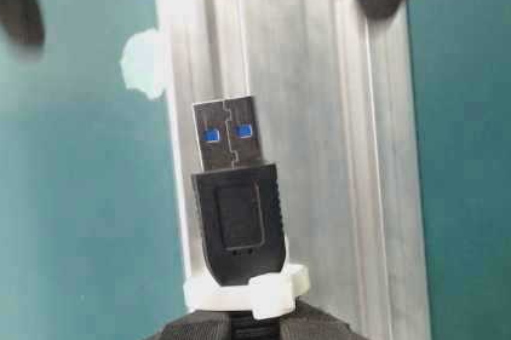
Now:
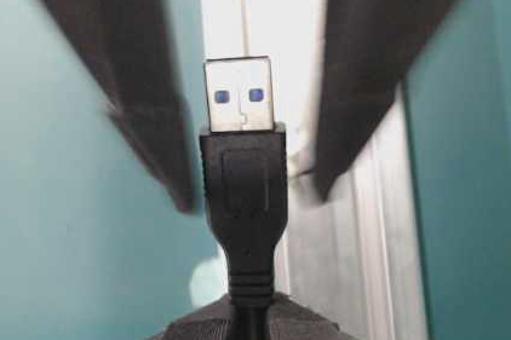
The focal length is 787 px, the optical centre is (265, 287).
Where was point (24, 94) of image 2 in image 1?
out of view
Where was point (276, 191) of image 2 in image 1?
moved
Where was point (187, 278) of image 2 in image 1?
[117, 60]
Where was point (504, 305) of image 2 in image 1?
[499, 94]
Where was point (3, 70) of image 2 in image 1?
out of view
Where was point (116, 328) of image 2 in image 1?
[33, 122]
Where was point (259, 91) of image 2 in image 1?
moved
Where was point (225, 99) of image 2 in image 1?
moved
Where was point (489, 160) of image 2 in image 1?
out of view
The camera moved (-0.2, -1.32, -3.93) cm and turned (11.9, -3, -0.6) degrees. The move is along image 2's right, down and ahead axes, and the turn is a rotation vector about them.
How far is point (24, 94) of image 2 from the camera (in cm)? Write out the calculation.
In image 1: out of view, so can't triangulate
Depth ≈ 26.3 cm
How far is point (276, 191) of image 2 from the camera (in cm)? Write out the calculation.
In image 1: it moved, so can't triangulate
Depth ≈ 14.8 cm
